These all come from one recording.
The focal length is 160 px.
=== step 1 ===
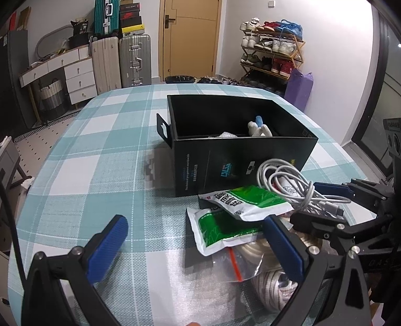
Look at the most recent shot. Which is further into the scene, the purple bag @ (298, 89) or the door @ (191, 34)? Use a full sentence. Looking at the purple bag @ (298, 89) and the door @ (191, 34), the one further back is the door.
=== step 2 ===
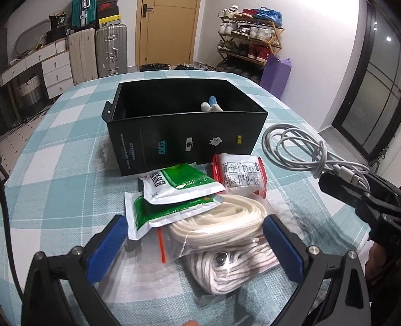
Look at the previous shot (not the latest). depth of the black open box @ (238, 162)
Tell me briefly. The depth of the black open box @ (238, 162) is 16.0 cm.
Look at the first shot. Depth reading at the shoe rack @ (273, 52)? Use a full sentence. The shoe rack @ (273, 52) has a depth from the camera of 112.0 cm.
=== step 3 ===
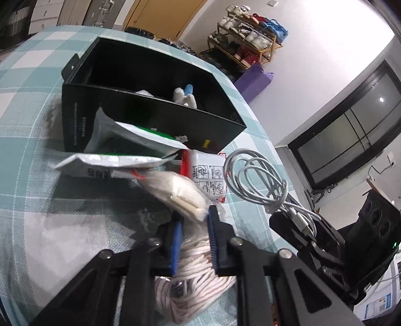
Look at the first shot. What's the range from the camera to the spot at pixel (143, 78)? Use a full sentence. Along the camera's viewing axis, the spot at pixel (143, 78) is 157.7 cm out.
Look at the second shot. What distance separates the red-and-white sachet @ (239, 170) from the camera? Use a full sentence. The picture puts the red-and-white sachet @ (239, 170) at a depth of 18.0 cm.
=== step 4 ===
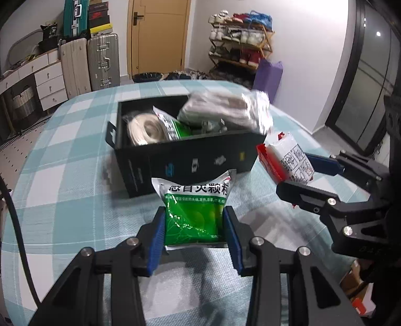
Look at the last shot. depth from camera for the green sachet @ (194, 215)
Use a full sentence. The distance from the camera to the green sachet @ (194, 215) is 12.1 cm.
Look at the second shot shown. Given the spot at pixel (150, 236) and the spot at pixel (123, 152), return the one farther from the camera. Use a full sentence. In terms of distance to the camera, between the spot at pixel (150, 236) and the spot at pixel (123, 152) the larger belongs to the spot at pixel (123, 152).
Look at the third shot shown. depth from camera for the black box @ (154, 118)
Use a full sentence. The distance from the camera to the black box @ (154, 118) comes out to 12.3 cm.
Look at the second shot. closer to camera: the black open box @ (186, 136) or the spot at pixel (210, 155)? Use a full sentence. In the depth comparison of the black open box @ (186, 136) and the spot at pixel (210, 155), the closer one is the black open box @ (186, 136).
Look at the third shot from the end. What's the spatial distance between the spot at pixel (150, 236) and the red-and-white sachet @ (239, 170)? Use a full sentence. The distance from the spot at pixel (150, 236) to the red-and-white sachet @ (239, 170) is 11.7 cm.
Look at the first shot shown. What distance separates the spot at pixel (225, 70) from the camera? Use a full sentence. Seen from the camera, the spot at pixel (225, 70) lies at a depth of 223.5 cm.
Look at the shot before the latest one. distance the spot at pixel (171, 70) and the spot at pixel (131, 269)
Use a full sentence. As the crow flies, the spot at pixel (171, 70) to the spot at pixel (131, 269) is 23.0 cm.
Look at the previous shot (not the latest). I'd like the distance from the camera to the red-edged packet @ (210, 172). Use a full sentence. Looking through the camera, the red-edged packet @ (210, 172) is about 16.2 cm away.
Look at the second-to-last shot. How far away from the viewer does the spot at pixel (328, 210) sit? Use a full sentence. Judging by eye, the spot at pixel (328, 210) is 142.2 cm from the camera.
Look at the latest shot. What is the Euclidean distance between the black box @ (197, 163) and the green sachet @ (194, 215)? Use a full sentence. In the real scene, the black box @ (197, 163) and the green sachet @ (194, 215) are separated by 7.3 cm, point to point.
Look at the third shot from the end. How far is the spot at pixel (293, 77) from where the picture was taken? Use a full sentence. Measured from the camera, the spot at pixel (293, 77) is 116.2 cm away.
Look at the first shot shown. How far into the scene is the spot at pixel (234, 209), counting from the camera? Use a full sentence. Along the camera's viewing axis, the spot at pixel (234, 209) is 12.4 cm out.
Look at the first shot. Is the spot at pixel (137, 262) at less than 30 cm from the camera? Yes
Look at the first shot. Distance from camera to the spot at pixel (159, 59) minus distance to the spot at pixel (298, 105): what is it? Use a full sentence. The extra depth of the spot at pixel (159, 59) over the spot at pixel (298, 105) is 71.8 cm.
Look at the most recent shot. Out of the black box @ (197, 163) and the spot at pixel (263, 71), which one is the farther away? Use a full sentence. Comparing how far the black box @ (197, 163) and the spot at pixel (263, 71) are from the camera, the farther is the spot at pixel (263, 71).
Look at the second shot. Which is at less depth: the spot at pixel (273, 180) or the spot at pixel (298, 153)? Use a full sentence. Of the spot at pixel (273, 180) and the spot at pixel (298, 153), the camera is closer to the spot at pixel (273, 180).
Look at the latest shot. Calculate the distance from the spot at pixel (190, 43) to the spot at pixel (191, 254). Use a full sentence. Measured point to point, the spot at pixel (190, 43) and the spot at pixel (191, 254) are 279.2 cm apart.
